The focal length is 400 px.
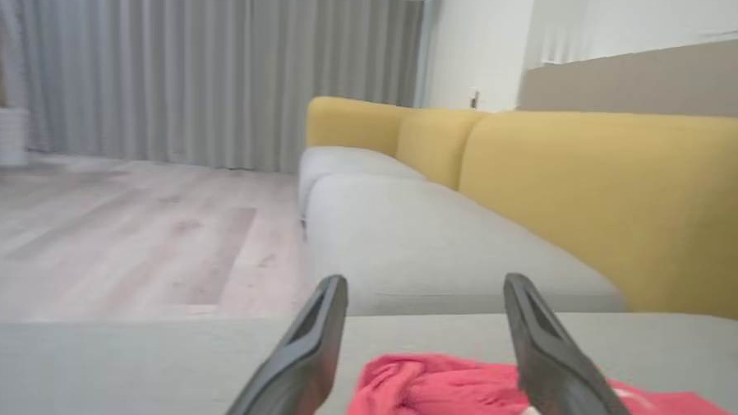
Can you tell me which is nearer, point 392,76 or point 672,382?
point 672,382

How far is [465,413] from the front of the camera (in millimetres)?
228

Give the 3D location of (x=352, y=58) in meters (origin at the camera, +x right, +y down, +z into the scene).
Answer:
(-0.122, -1.234, 3.564)

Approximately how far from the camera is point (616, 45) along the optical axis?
1581 millimetres

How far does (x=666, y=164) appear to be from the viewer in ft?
2.308

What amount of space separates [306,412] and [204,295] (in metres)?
1.300

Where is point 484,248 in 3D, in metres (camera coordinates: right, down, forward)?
(0.226, 0.080, 0.770)

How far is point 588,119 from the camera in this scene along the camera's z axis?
39.81 inches

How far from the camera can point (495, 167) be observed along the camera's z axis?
139.1 centimetres

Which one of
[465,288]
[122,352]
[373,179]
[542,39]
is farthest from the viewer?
[542,39]

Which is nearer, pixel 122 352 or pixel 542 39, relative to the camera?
pixel 122 352

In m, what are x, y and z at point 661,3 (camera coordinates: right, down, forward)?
(1.038, -0.736, 1.373)

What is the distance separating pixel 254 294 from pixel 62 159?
2709 mm

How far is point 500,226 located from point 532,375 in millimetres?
945

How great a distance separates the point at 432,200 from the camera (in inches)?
48.16

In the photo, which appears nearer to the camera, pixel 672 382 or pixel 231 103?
pixel 672 382

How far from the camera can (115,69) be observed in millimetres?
3319

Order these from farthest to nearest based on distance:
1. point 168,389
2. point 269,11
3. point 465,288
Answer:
point 269,11 > point 465,288 > point 168,389

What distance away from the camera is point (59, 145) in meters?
3.364

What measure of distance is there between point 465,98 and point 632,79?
1.375 meters

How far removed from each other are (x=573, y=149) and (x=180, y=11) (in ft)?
10.703

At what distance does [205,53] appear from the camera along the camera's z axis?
11.112 ft

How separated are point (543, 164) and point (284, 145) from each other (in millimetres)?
2802
